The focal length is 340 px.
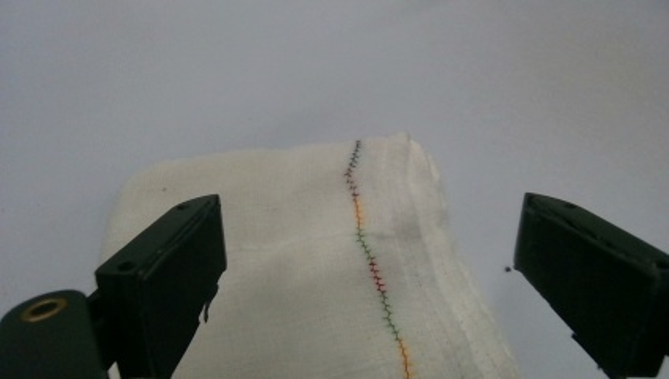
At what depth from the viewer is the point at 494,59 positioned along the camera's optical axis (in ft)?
0.766

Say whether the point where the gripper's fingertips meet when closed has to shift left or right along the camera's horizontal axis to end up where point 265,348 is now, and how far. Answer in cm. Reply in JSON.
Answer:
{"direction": "left", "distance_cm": 3.5}

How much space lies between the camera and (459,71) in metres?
0.224

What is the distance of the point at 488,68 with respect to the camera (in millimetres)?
227

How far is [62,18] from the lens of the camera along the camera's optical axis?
0.751 feet

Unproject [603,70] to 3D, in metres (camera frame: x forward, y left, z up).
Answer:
(0.234, -0.185, 0.082)

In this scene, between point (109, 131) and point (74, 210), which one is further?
point (109, 131)

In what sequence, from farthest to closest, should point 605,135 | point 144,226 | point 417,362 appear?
point 605,135 → point 144,226 → point 417,362

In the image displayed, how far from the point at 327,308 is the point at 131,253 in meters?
0.087

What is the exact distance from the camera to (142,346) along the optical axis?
0.202 ft

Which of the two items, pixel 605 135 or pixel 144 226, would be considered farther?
pixel 605 135

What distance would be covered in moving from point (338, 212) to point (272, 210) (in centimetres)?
3.1

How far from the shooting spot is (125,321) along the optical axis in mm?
61

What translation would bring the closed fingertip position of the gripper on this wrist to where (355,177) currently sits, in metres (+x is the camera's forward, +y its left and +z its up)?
(0.055, -0.001, 0.013)

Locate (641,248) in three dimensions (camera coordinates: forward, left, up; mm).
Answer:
(65, -58, -11)

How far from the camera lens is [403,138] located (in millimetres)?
185

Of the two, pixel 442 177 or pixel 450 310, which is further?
pixel 442 177

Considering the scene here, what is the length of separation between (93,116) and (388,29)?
0.195 metres

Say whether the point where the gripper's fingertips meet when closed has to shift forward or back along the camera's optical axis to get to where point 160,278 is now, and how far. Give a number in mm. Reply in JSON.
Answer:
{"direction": "back", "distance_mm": 48}

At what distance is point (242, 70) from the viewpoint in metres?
0.211

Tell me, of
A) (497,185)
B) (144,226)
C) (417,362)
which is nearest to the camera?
(417,362)

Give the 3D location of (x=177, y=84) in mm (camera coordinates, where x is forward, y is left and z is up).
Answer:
(202, 93, 62)

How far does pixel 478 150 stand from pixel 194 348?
0.164 metres

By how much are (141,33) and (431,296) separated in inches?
9.39

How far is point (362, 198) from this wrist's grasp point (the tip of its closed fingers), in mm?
48

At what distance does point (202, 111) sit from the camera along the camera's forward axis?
0.628ft

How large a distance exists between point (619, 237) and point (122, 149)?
20.0 centimetres
